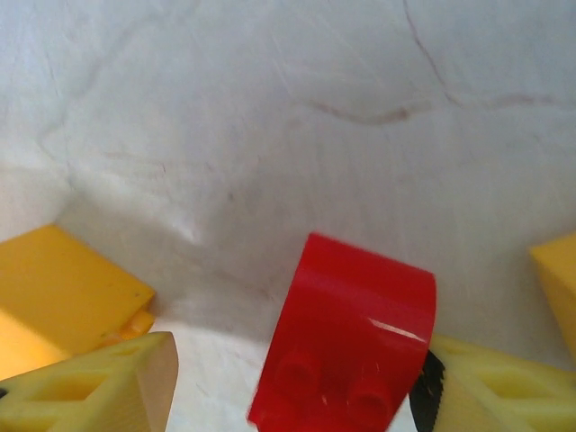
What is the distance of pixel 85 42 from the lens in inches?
3.40

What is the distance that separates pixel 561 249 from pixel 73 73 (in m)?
0.120

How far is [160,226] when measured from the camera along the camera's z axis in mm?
98

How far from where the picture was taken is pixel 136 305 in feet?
0.321

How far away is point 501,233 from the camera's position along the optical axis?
7.9 cm

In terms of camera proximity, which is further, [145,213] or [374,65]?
[145,213]

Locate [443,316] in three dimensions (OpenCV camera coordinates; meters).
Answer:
(0.040, 0.025, 0.088)

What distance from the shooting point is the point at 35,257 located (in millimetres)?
93

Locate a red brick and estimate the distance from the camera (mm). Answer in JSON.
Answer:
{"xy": [346, 337], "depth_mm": 72}

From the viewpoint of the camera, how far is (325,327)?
0.073 metres

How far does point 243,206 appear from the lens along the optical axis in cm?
9.1

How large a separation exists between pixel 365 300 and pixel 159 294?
63mm

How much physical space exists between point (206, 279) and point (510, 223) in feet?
0.254

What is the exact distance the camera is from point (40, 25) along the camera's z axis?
0.087 metres

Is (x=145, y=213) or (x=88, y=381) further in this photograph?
(x=145, y=213)

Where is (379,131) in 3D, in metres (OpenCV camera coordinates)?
(0.021, -0.019, 0.078)
